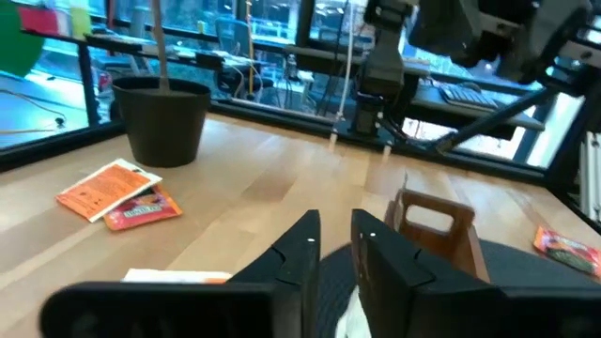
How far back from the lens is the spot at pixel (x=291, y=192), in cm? 39.2 centimeters
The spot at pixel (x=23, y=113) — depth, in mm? 2618 millimeters
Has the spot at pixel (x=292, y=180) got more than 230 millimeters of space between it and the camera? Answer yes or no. yes
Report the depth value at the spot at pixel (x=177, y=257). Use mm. 252 millimeters
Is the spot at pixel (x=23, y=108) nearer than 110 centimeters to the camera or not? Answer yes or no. no
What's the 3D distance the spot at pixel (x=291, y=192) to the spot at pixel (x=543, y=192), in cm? 45.9 centimeters
